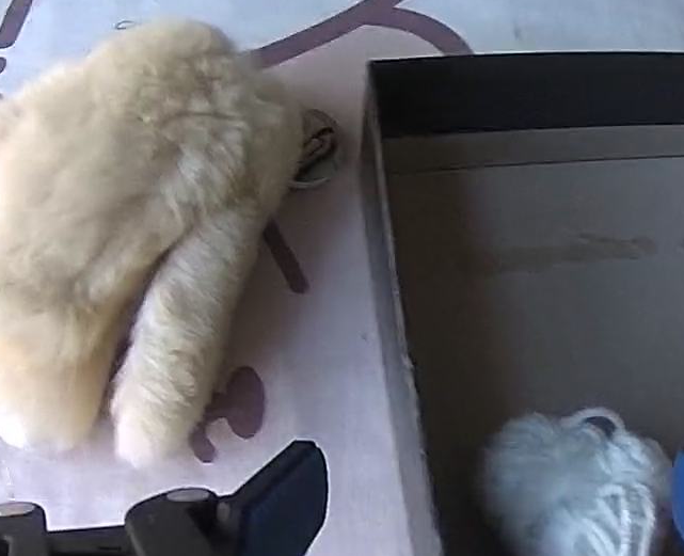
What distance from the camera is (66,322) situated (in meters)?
0.227

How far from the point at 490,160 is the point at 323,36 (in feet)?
0.303

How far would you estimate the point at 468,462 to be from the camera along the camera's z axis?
0.258 m

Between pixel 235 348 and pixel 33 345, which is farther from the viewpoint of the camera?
pixel 235 348

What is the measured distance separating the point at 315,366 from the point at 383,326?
29mm

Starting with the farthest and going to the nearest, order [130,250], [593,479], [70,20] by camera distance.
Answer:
[70,20]
[130,250]
[593,479]

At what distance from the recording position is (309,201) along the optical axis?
0.977 ft

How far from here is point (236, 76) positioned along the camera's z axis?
0.811 feet

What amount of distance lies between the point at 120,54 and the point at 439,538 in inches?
6.69

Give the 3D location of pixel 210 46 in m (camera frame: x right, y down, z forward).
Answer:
(-0.044, -0.073, 0.248)

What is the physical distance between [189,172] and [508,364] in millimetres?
126

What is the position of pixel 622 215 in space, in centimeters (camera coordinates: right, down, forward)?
(10.8, -2.5, 29.4)

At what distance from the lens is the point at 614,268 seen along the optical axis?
28.6 cm

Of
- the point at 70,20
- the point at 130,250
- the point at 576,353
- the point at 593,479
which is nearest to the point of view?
the point at 593,479

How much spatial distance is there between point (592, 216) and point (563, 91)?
5.6 cm

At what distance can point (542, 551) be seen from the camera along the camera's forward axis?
0.676 feet

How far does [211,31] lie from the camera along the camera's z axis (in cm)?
25.3

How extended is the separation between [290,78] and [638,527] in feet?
0.714

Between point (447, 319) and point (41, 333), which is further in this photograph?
point (447, 319)

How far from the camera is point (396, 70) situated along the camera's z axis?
0.243 metres

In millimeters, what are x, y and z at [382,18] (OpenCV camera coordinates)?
(15, -111, 332)

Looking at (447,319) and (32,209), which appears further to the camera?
(447,319)

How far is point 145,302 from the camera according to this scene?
0.774ft
